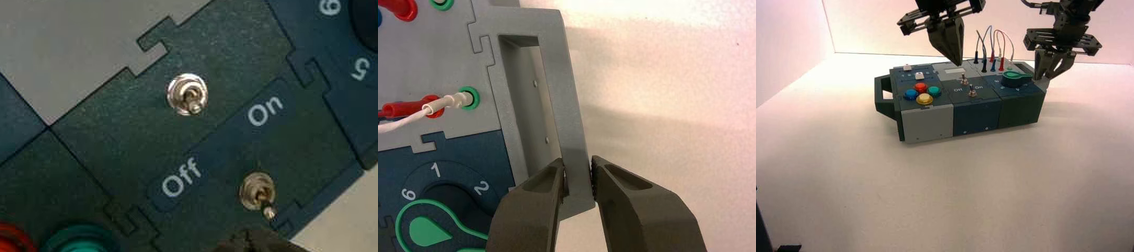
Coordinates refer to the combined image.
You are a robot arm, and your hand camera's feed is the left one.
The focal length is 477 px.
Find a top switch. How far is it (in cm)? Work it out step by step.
Location: (186, 94)
Opposite edges: (186, 73), (186, 115)
Apparent size = 115 - 73 = 42 px
Physical size: about 1.7 cm
Distance = focal length * physical size / apparent size = 477 * 1.7 / 42 = 19.3 cm
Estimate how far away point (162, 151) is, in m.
0.19
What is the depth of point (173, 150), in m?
0.20
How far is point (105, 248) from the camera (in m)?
0.18
